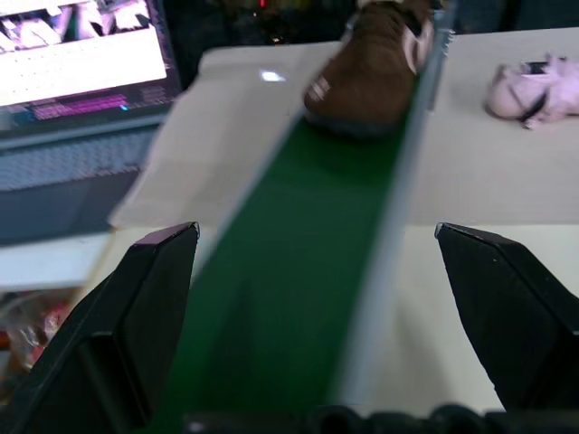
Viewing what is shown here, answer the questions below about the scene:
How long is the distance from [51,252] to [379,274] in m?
0.39

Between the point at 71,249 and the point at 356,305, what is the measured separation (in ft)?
1.23

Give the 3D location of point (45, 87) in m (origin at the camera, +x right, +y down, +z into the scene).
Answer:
(-0.337, -0.182, 0.487)

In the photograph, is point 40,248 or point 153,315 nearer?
point 153,315

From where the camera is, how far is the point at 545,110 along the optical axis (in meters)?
0.33

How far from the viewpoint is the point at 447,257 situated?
10.2 cm

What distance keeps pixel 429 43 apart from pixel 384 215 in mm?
197

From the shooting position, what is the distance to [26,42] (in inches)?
18.06

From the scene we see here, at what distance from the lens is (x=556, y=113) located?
335 millimetres

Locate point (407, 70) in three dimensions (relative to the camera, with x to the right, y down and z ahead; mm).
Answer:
(80, -100, 240)

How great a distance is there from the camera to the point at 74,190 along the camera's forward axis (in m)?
0.47

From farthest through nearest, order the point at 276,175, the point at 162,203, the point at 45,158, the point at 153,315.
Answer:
1. the point at 45,158
2. the point at 162,203
3. the point at 276,175
4. the point at 153,315

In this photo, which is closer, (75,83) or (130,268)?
(130,268)

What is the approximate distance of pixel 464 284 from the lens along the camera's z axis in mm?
91

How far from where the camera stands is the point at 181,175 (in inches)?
13.33

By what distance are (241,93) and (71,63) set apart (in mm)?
240

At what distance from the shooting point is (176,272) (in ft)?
0.28

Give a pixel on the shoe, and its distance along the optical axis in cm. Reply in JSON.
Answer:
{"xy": [370, 67], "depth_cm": 22.8}
